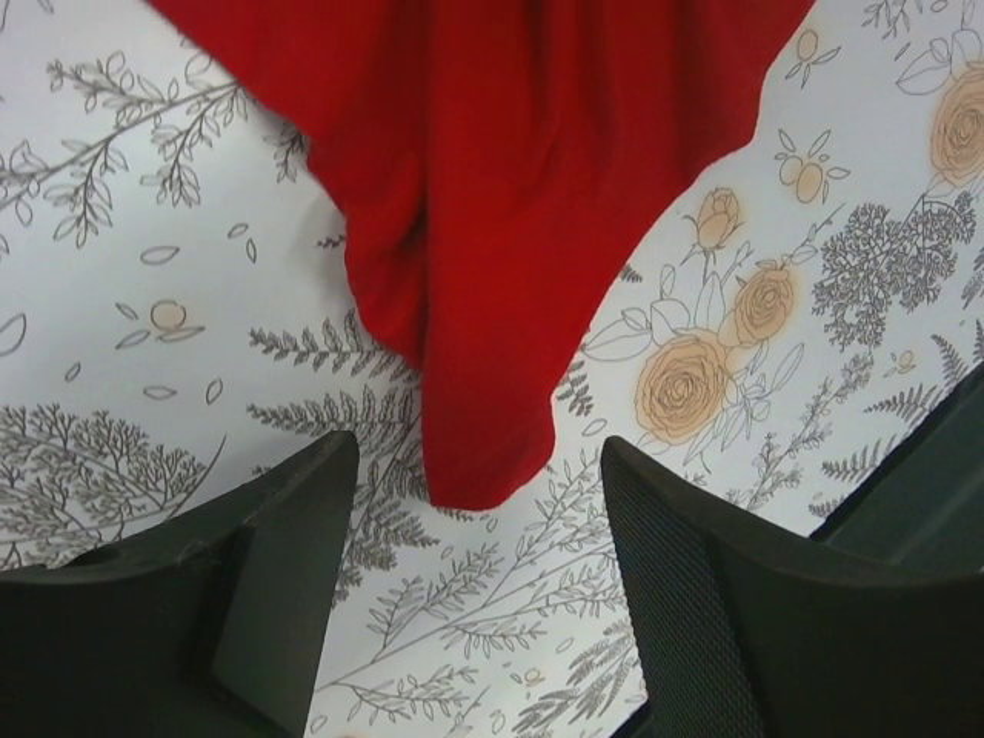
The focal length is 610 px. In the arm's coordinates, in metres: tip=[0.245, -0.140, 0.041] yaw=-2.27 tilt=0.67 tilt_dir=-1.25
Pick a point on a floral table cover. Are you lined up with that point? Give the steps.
Floral table cover: pixel (791, 319)
Going straight down, the gripper lands at: (462, 435)
Offset right in the picture ≈ 0.135 m
Offset up in the picture ≈ 0.017 m
Picture right, in the arm's axes = (cos(yaw), sin(yaw)) = (cos(-2.27), sin(-2.27)) = (-0.644, -0.765)
Picture up, in the arm's axes = (-sin(yaw), cos(yaw)) = (0.765, -0.644)
Move = offset right × picture right + offset up × picture up = 0.135 × (-0.644, -0.765) + 0.017 × (0.765, -0.644) = (-0.074, -0.114) m
Target = tip + move = (0.245, -0.140) + (-0.074, -0.114) = (0.171, -0.254) m
Distance to move = √((-0.074)² + (-0.114)²) = 0.136 m
Lined up (within 0.02 m)? 0.136 ≥ 0.02, so no
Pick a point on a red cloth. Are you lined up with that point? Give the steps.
Red cloth: pixel (503, 145)
Going straight down, the gripper lands at: (462, 435)
Offset right in the picture ≈ 0.010 m
Offset up in the picture ≈ 0.071 m
Picture right, in the arm's axes = (cos(yaw), sin(yaw)) = (cos(-2.27), sin(-2.27)) = (-0.644, -0.765)
Picture up, in the arm's axes = (-sin(yaw), cos(yaw)) = (0.765, -0.644)
Move = offset right × picture right + offset up × picture up = 0.010 × (-0.644, -0.765) + 0.071 × (0.765, -0.644) = (0.048, -0.053) m
Target = tip + move = (0.245, -0.140) + (0.048, -0.053) = (0.293, -0.193) m
Distance to move = √(0.048² + (-0.053)²) = 0.072 m
Lined up (within 0.02 m)? 0.072 ≥ 0.02, so no
